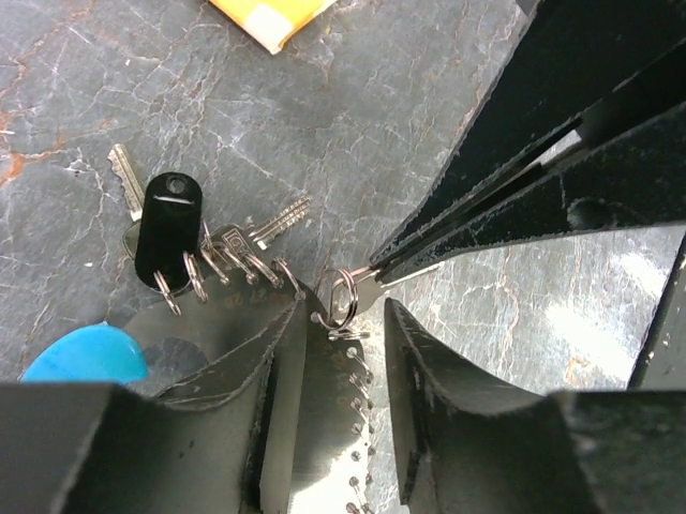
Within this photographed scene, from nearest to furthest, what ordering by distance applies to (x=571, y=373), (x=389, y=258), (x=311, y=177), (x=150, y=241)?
(x=389, y=258), (x=150, y=241), (x=311, y=177), (x=571, y=373)

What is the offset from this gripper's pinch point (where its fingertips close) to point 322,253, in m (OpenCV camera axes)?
(-0.010, -0.021, 0.039)

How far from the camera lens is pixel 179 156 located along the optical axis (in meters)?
0.175

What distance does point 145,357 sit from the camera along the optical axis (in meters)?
0.156

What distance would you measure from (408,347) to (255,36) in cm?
15.9

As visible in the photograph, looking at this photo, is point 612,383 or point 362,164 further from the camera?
point 612,383

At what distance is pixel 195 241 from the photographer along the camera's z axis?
167 mm

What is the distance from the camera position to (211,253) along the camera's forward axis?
170 mm

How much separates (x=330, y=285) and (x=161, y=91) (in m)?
0.110

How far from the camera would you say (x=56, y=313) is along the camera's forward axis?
15.0cm

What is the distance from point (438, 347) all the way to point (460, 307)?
0.352ft

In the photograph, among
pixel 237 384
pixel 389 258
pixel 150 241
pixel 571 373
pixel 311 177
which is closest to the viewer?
pixel 237 384

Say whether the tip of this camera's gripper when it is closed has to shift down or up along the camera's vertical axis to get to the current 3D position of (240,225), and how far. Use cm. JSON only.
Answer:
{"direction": "up", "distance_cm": 3.3}

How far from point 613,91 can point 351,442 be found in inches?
6.09

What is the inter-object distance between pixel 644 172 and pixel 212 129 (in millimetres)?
161

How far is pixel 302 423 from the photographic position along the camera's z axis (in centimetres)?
16.9

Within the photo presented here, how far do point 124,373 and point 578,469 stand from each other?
0.150 meters

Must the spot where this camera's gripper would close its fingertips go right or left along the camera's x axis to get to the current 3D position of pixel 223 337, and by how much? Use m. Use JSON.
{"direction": "left", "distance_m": 0.048}

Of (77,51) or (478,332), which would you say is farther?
(478,332)

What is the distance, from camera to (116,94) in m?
0.171

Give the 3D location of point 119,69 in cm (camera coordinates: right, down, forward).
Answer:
(-9.5, -7.9, 17.3)

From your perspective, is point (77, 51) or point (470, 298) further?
point (470, 298)

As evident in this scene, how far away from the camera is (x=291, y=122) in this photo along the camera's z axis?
19.4 cm

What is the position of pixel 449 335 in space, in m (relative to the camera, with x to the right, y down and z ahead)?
(0.048, 0.037, 0.202)

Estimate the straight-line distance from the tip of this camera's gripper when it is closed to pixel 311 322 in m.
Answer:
0.032

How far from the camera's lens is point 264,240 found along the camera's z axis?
0.180m

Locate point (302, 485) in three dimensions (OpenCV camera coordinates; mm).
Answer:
(-18, 90, 165)
